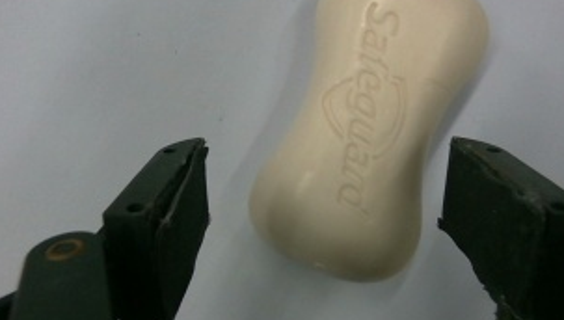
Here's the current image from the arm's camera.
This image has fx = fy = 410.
<question>Say how far the Safeguard soap bar located at column 369, row 120 is from the spot at column 17, row 235. Use a full sentence.</question>
<answer>The vector from the Safeguard soap bar located at column 369, row 120 to the spot at column 17, row 235 has a length of 16.1 centimeters.</answer>
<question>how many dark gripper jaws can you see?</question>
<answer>two, one on each side</answer>
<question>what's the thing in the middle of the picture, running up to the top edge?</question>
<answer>it's a cream-colored bar of soap with "safeguard" pressed into it.</answer>
<question>Which object has the greater depth, the spot at column 112, row 108 or the Safeguard soap bar located at column 369, row 120? Use a full sentence.</question>
<answer>From the camera's viewpoint, the farther of the spot at column 112, row 108 and the Safeguard soap bar located at column 369, row 120 is the spot at column 112, row 108.</answer>
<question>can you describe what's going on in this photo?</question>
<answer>a cream-colored bar of safeguard soap is lying on a plain, pale surface. dark gripper jaws come in from the left and right, with the soap between them. the top end of the soap is cut off by the edge of the photo.</answer>
